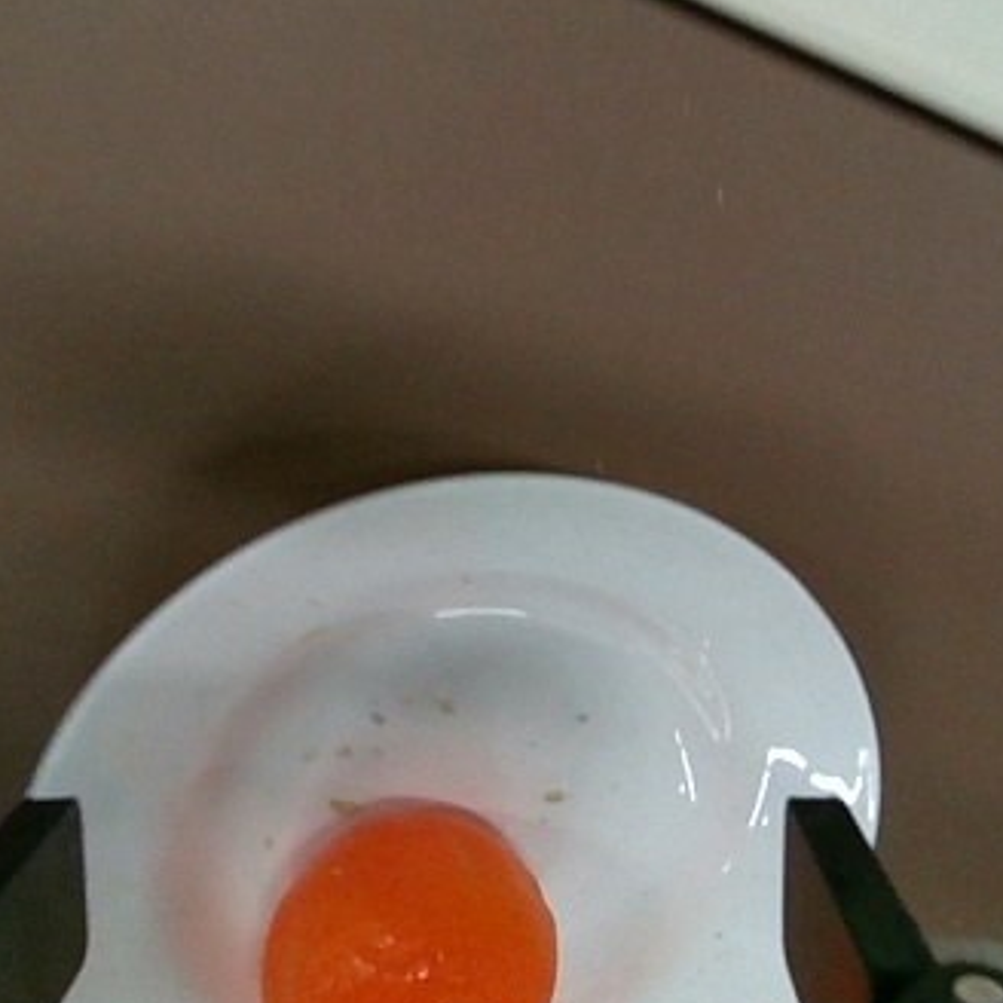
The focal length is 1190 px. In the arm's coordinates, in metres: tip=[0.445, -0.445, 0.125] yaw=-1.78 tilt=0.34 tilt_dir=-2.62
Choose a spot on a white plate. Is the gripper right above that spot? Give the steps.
White plate: at (573, 658)
Where the gripper would land: (338, 443)
Gap right in the image ≈ 0.058 m
Gap up in the image ≈ -0.068 m
Image right, in the arm's axes = (cos(yaw), sin(yaw)) = (cos(-1.78), sin(-1.78)) = (-0.208, -0.978)
Image up, in the arm's axes = (-sin(yaw), cos(yaw)) = (0.978, -0.208)
Move = gap right × image right + gap up × image up = 0.058 × (-0.208, -0.978) + (-0.068) × (0.978, -0.208) = (-0.079, -0.043) m
New position = tip + move = (0.445, -0.445) + (-0.079, -0.043) = (0.366, -0.488) m
Distance to move = √((-0.079)² + (-0.043)²) = 0.090 m
Lined up (within 0.02 m)? 0.090 ≥ 0.02, so no
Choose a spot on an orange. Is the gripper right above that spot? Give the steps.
Orange: at (411, 949)
Where the gripper would land: (338, 443)
Gap right in the image ≈ 0.005 m
Gap up in the image ≈ -0.108 m
Image right, in the arm's axes = (cos(yaw), sin(yaw)) = (cos(-1.78), sin(-1.78)) = (-0.208, -0.978)
Image up, in the arm's axes = (-sin(yaw), cos(yaw)) = (0.978, -0.208)
Move = gap right × image right + gap up × image up = 0.005 × (-0.208, -0.978) + (-0.108) × (0.978, -0.208) = (-0.107, 0.018) m
New position = tip + move = (0.445, -0.445) + (-0.107, 0.018) = (0.338, -0.427) m
Distance to move = √((-0.107)² + 0.018²) = 0.109 m
Lined up (within 0.02 m)? 0.109 ≥ 0.02, so no
